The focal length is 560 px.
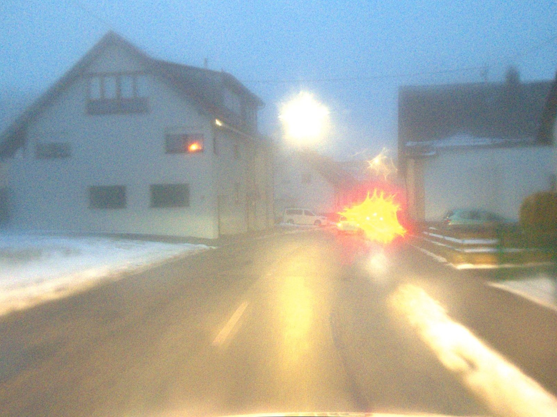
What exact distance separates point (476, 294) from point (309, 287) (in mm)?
3203

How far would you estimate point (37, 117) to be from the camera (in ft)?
97.7

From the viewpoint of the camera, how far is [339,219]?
124 feet

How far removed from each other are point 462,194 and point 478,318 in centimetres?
2407

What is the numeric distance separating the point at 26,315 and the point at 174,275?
4661 millimetres

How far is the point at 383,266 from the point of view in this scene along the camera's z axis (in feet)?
47.9

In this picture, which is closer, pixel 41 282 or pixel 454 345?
pixel 454 345

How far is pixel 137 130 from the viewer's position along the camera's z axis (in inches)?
1143

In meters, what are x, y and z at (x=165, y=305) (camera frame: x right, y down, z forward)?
(-1.74, 1.44, 8.80)

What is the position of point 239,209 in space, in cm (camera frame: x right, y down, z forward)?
(-237, 4, 3397)

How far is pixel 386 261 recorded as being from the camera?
1489cm

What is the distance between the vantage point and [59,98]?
1167 inches

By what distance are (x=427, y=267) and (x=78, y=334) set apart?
9478 mm

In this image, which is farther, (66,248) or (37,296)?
(66,248)

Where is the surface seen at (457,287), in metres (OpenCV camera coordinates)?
(3.47, 1.47, 10.77)

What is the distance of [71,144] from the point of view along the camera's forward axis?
98.0 ft

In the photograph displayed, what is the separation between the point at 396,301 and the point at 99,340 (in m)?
4.89

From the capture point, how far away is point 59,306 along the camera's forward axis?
28.5 ft

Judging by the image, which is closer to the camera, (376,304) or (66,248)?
(376,304)

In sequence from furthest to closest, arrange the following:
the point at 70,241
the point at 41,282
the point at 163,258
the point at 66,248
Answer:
the point at 70,241
the point at 163,258
the point at 66,248
the point at 41,282

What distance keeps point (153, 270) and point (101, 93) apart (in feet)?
59.8

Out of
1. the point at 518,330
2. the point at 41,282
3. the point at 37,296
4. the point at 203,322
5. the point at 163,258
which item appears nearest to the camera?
the point at 518,330

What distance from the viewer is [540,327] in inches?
265
